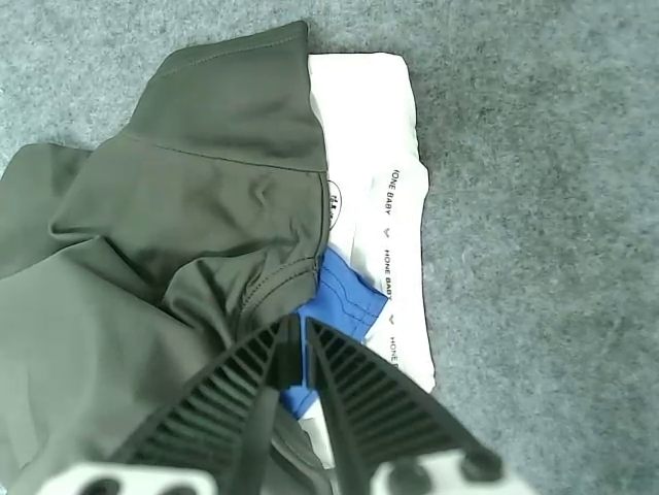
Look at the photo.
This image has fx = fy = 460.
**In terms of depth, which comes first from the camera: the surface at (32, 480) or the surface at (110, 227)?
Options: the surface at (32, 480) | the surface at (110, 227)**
the surface at (32, 480)

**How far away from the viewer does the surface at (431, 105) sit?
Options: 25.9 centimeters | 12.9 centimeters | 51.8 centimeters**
25.9 centimeters

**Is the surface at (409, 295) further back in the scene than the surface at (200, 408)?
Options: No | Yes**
Yes

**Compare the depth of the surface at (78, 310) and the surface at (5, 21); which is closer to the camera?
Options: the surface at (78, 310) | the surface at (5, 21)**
the surface at (78, 310)

